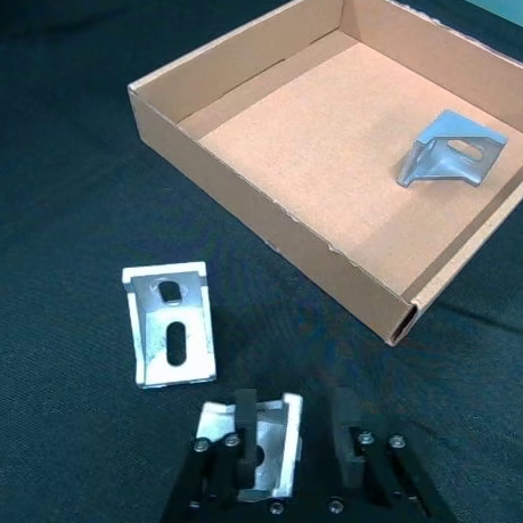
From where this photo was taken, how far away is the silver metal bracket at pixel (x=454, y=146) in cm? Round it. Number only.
30
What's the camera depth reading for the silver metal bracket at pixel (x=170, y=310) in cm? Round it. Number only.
22
